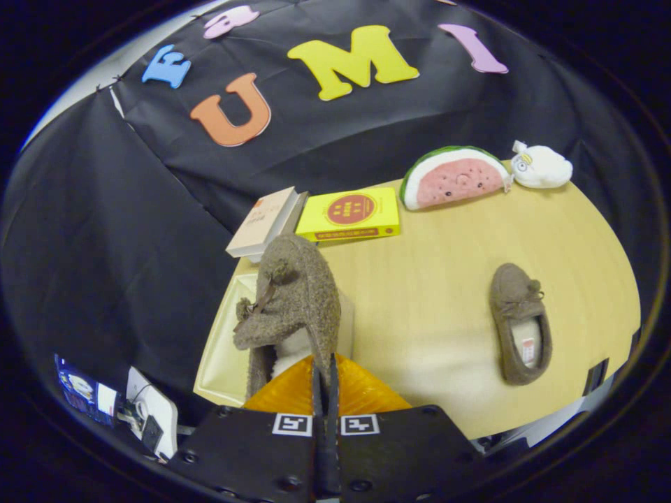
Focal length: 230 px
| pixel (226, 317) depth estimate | 37 centimetres |
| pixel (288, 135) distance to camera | 74 centimetres |
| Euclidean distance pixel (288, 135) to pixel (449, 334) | 87 centimetres |
